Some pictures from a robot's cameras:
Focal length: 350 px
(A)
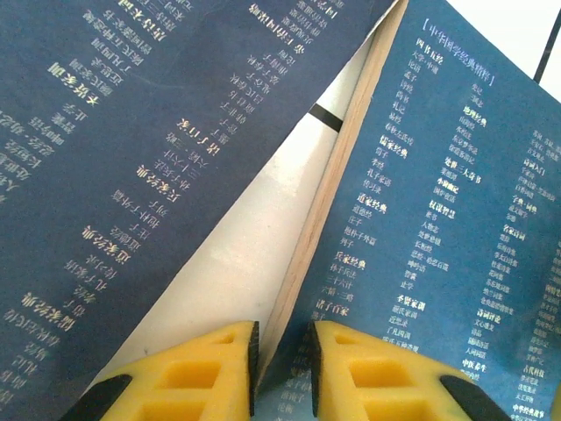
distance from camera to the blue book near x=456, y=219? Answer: 4.2 inches.
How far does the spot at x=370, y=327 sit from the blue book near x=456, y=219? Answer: 1.7 inches.
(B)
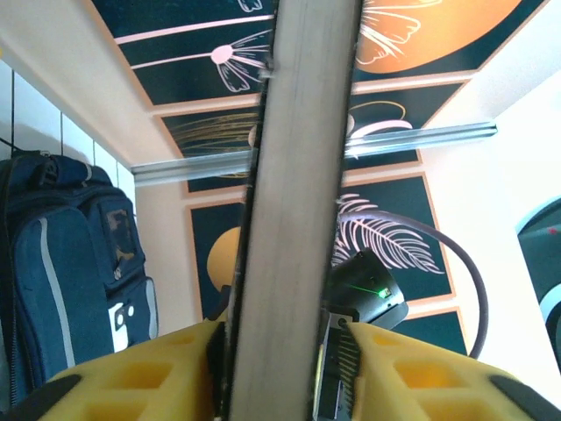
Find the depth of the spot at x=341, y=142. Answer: 2.6 inches.
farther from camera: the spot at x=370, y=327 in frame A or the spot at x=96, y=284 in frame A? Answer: The spot at x=370, y=327 in frame A.
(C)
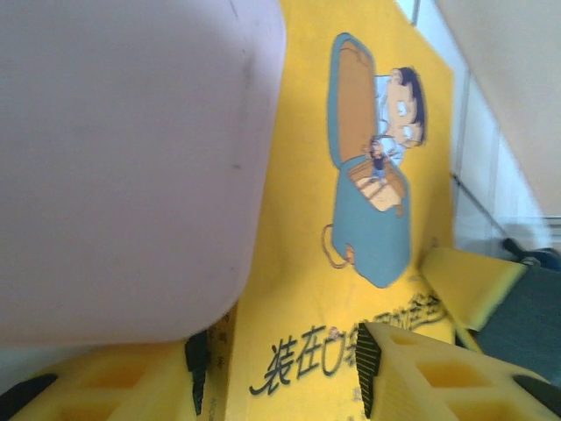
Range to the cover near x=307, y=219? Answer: 4.5 inches.
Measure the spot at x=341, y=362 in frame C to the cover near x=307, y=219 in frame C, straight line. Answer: 2.2 inches.
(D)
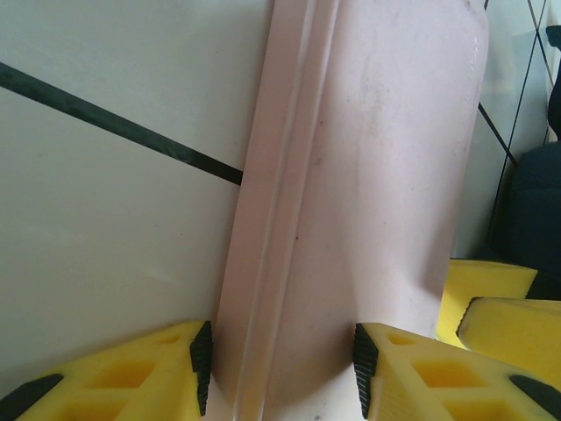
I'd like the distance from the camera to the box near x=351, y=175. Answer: 3.5 inches.
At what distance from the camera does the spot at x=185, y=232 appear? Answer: 3.5 inches.
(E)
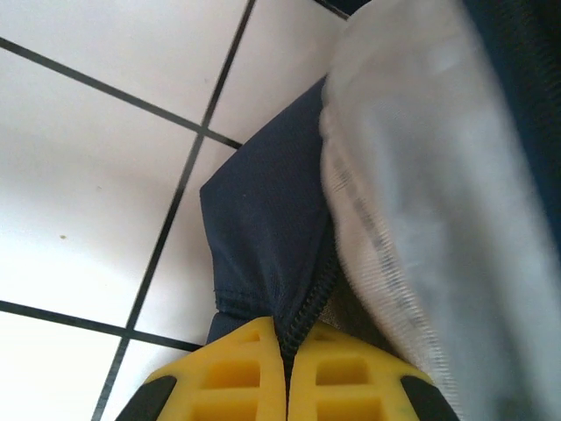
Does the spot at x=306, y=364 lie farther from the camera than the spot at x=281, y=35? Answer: No.
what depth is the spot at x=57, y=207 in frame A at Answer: 2.9 inches.
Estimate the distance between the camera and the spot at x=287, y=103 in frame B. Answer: 2.6 inches.
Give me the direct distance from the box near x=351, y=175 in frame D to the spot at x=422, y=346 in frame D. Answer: 1.7 inches.
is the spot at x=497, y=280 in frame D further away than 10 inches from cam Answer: No.
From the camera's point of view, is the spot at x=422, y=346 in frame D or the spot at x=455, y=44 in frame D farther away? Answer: The spot at x=455, y=44 in frame D.
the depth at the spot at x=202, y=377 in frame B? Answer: 2.8 inches.
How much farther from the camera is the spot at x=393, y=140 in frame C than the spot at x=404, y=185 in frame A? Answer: 2.2 inches.
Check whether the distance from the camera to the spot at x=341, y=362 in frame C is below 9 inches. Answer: Yes.
